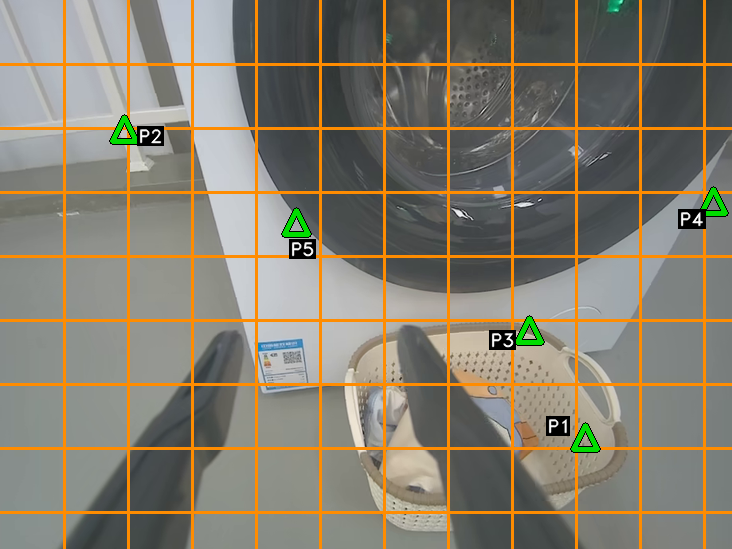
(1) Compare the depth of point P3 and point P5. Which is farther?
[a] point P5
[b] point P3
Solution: b
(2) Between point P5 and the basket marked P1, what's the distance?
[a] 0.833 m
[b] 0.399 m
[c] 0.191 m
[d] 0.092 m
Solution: b
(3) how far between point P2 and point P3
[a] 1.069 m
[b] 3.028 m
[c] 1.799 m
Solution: a
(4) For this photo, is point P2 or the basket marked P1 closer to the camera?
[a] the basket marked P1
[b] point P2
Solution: a
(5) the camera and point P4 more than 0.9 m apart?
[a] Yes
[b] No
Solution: a
